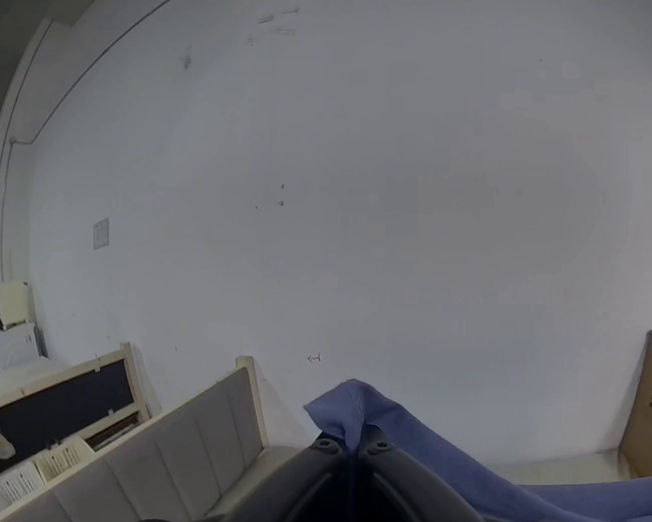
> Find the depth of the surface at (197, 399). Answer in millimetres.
Approx. 736 mm
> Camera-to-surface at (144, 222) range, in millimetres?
Approx. 1245 mm
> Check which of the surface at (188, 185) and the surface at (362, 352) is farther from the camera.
The surface at (188, 185)
